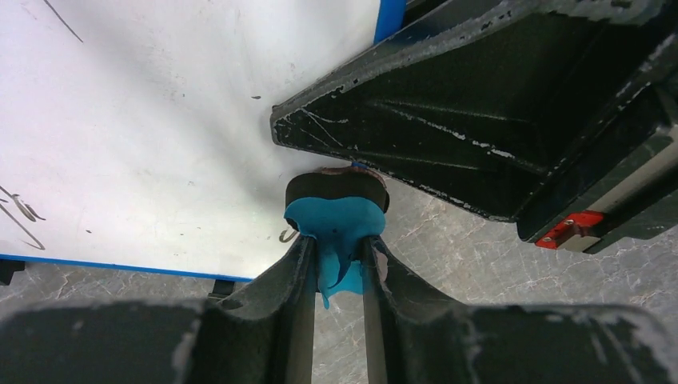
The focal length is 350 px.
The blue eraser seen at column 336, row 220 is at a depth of 12.4 centimeters.
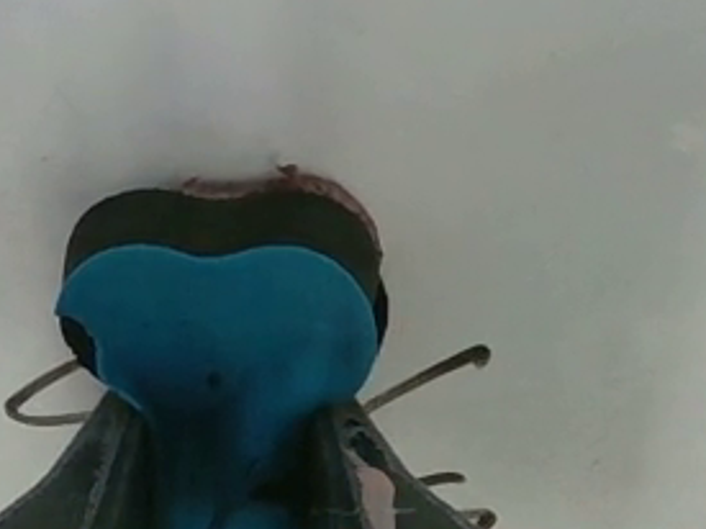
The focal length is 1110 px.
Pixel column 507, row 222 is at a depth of 13.4 centimeters.
